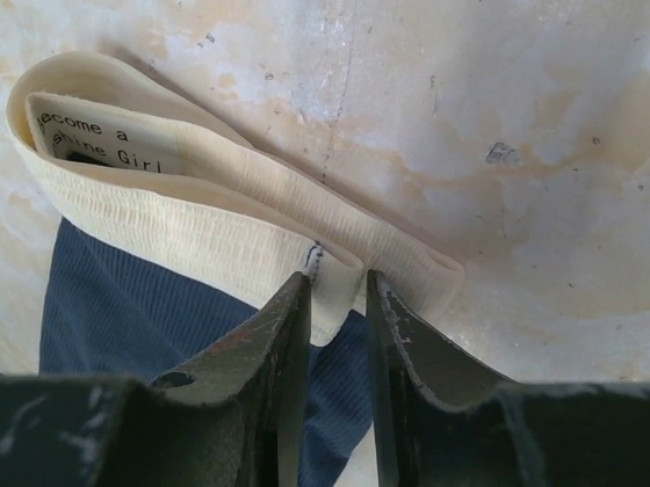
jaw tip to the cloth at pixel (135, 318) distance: 11.0cm
